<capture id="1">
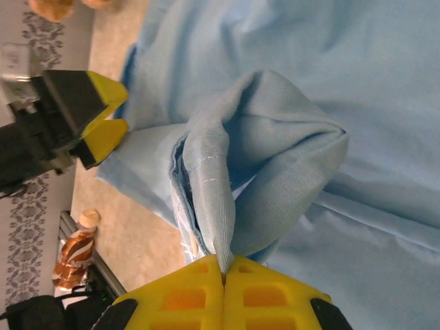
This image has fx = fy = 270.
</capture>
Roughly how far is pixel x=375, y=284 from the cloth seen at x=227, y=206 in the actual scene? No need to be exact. approximately 165 millimetres
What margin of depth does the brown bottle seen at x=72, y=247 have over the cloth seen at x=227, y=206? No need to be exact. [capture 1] approximately 415 millimetres
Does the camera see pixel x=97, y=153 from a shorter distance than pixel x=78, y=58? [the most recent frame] yes
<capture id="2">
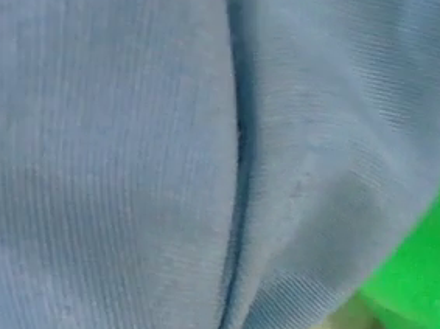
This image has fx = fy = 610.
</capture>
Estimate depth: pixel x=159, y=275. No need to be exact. approximately 65 millimetres
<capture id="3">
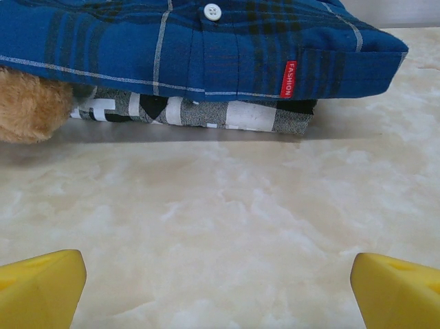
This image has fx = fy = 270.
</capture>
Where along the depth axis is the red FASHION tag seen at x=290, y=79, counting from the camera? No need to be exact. approximately 183 millimetres
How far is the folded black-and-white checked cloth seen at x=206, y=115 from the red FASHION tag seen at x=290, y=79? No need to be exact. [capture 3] approximately 74 millimetres
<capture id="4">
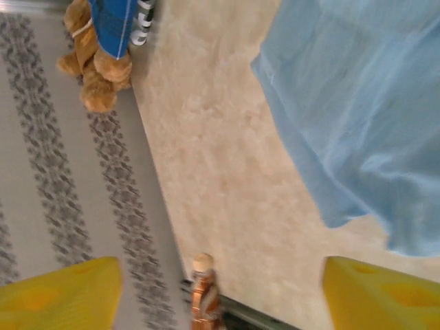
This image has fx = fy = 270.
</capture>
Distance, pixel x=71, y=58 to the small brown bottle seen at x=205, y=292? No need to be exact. approximately 580 millimetres
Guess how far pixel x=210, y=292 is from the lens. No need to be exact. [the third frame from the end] approximately 68 millimetres
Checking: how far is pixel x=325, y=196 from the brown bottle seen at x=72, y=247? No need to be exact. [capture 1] approximately 479 millimetres
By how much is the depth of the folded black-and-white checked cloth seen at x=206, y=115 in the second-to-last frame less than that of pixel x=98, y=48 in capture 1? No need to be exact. 299 millimetres
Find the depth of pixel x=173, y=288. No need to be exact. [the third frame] approximately 152 millimetres
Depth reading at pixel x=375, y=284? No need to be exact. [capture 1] approximately 191 millimetres
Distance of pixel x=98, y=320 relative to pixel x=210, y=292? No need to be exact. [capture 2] approximately 13 millimetres
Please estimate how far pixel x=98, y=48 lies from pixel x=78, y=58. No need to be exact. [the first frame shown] approximately 114 millimetres
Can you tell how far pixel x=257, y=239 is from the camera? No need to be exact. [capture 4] approximately 355 millimetres
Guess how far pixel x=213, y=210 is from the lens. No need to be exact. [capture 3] approximately 187 millimetres
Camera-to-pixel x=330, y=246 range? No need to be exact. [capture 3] approximately 167 millimetres
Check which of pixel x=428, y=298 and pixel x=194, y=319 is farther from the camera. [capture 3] pixel x=194, y=319
